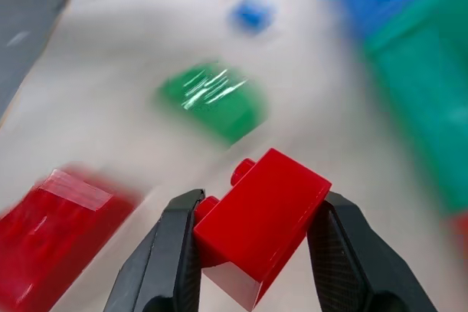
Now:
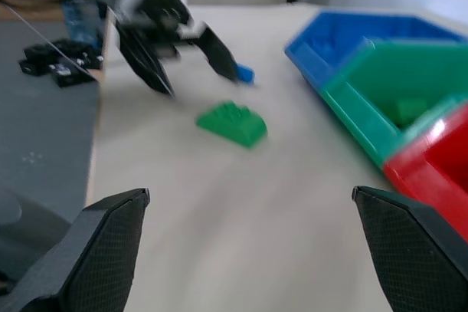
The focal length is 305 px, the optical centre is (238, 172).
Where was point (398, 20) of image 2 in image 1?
out of view
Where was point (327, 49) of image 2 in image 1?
out of view
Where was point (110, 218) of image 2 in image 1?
on the gripper
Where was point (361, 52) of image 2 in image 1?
out of view
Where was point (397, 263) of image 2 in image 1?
on the gripper
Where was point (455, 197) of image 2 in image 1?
out of view
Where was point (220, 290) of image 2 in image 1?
out of view
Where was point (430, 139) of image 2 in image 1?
out of view
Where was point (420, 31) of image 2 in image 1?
out of view
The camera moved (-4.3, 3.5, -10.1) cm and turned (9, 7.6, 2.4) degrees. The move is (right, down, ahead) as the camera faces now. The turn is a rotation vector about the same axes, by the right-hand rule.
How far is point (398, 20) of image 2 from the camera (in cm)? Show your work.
Match in image 1: out of view, so can't triangulate
Depth ≈ 38.7 cm
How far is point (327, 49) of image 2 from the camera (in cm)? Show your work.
Match in image 1: out of view, so can't triangulate
Depth ≈ 38.6 cm
